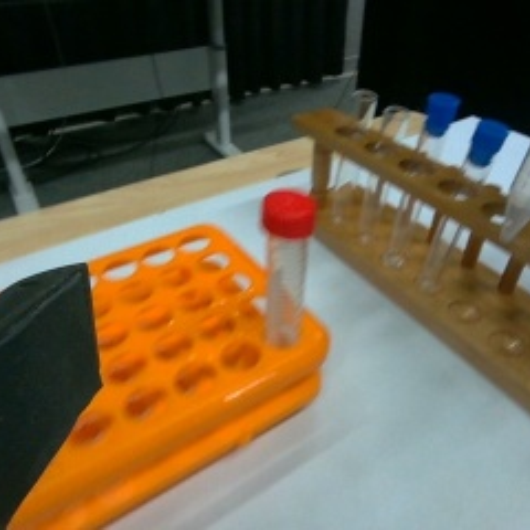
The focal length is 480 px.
Which is closest to the camera between the red cap near column 288, row 204 and the wooden rack near column 495, row 323? Tell me briefly. Should be the red cap.
please estimate depth for the orange rack near column 202, row 387
Tell me briefly. I'd say 8.0 inches.
How wide must the gripper open to fit around the red cap near column 288, row 204? Tell me briefly. 0.7 inches
